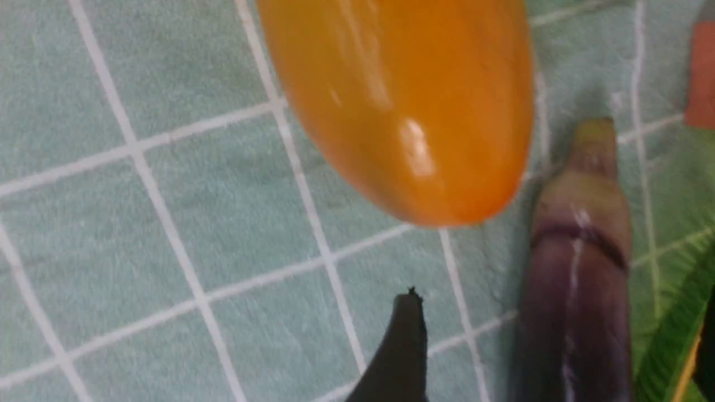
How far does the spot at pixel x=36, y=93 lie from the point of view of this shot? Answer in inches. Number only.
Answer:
5.2
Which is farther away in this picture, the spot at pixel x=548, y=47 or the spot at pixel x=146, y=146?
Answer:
spot at pixel x=548, y=47
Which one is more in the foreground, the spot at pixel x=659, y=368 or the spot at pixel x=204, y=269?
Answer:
spot at pixel x=204, y=269
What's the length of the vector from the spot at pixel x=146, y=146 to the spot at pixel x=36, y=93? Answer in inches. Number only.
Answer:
1.1
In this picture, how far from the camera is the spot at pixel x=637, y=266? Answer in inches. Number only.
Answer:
8.0
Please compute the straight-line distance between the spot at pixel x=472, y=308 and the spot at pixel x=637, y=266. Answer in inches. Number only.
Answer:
2.9
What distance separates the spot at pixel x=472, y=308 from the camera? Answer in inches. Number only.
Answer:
7.2
